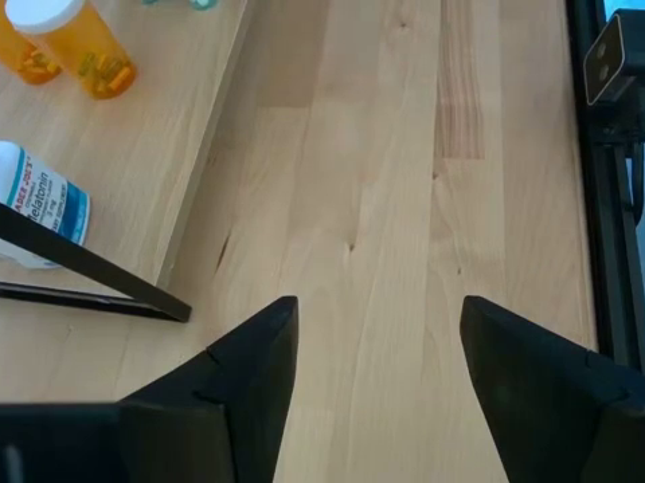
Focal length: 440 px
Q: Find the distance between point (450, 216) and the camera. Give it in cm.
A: 29 cm
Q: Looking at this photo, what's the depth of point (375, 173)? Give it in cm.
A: 31 cm
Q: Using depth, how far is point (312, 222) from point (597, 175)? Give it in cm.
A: 19 cm
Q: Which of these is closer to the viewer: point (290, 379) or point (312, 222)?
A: point (290, 379)
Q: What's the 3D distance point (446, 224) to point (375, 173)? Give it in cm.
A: 6 cm
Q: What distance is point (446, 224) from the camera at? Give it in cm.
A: 28 cm
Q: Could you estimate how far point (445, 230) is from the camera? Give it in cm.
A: 28 cm
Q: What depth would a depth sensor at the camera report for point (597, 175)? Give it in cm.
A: 28 cm
